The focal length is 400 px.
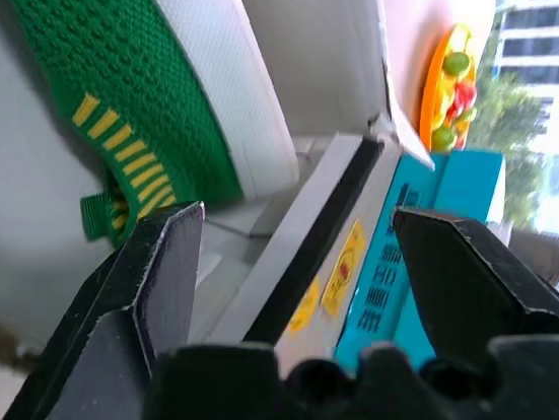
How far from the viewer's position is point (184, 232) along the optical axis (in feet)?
0.315

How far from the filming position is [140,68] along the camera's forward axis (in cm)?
10.0

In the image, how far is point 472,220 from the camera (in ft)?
0.264

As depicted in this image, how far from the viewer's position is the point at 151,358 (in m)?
0.066

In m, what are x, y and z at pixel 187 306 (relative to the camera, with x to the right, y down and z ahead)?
(-0.022, 0.023, 0.097)

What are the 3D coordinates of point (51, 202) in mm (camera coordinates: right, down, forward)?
(-61, -2, 105)

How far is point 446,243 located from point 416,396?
0.118ft

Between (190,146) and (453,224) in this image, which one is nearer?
(453,224)

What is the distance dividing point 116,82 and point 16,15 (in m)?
0.026

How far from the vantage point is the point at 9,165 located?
0.096 metres

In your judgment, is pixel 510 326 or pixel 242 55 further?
pixel 242 55

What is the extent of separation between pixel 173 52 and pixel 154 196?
0.140ft

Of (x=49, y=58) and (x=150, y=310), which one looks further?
(x=49, y=58)

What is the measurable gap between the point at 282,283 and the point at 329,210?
0.022m

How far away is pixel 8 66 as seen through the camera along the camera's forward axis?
0.298 ft

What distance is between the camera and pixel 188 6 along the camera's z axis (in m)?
0.096

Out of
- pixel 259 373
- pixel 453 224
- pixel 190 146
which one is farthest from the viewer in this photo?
pixel 190 146

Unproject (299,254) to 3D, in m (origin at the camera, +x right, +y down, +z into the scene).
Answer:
(0.005, 0.011, 0.097)

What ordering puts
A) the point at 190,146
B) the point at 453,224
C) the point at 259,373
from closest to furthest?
the point at 259,373, the point at 453,224, the point at 190,146

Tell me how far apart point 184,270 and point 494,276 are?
2.53 inches

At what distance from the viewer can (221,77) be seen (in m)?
0.110

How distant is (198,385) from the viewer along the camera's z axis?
2.07 inches

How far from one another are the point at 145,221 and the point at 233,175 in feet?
0.135
